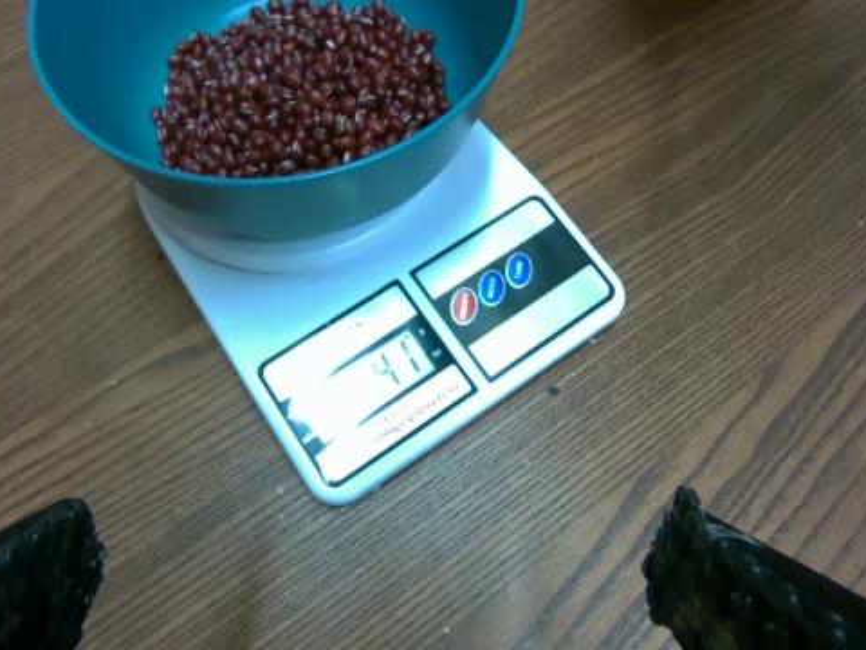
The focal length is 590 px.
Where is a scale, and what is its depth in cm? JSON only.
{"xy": [386, 322], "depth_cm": 23.6}
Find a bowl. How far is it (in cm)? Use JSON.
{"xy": [101, 44], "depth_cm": 22.5}
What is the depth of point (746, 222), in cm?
27.3
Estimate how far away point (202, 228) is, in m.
0.213
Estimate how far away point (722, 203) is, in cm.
27.7
